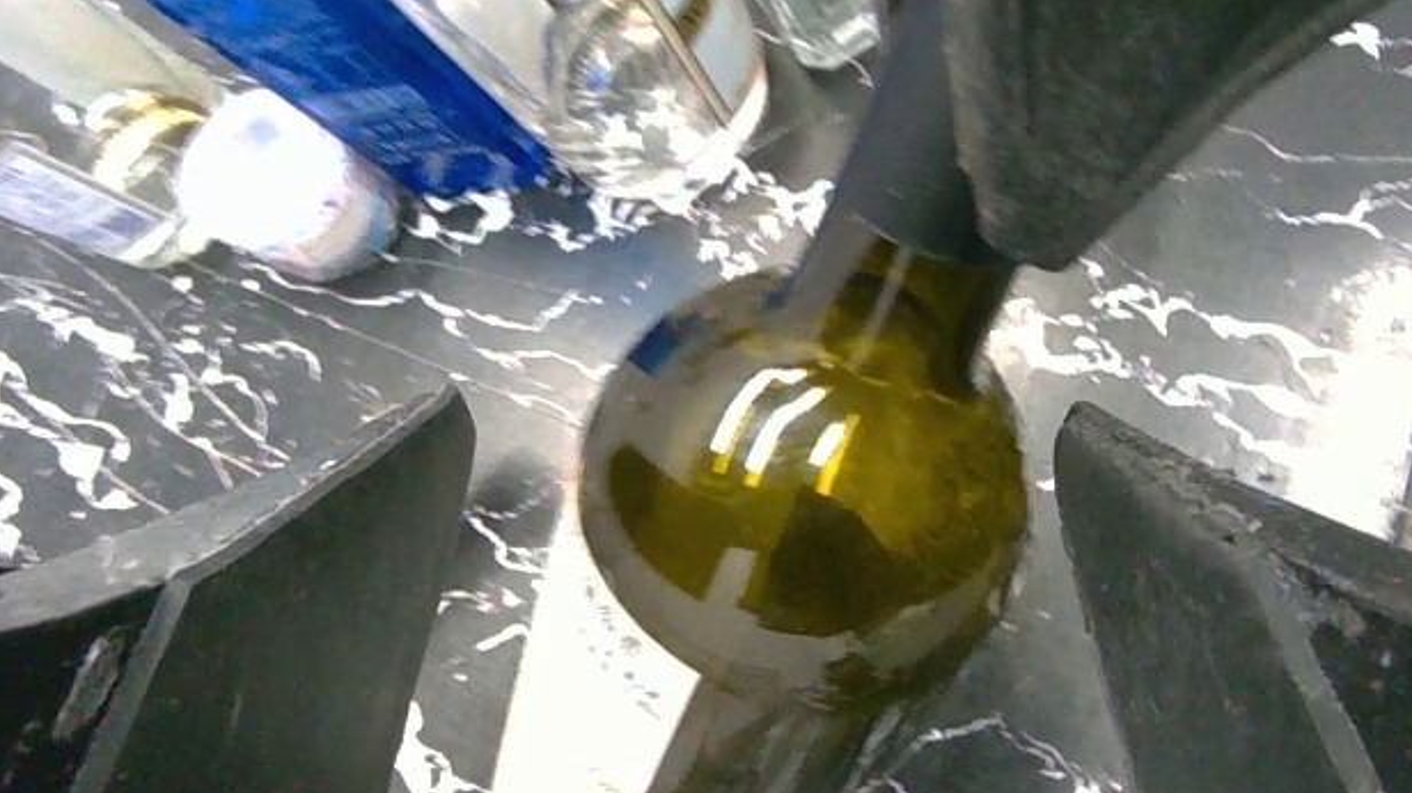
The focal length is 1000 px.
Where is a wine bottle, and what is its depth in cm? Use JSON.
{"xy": [805, 461], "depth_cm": 13.0}
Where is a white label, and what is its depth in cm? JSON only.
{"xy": [21, 186], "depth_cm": 34.7}
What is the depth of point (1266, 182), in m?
0.309
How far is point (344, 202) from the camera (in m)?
0.363
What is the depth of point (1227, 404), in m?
0.290
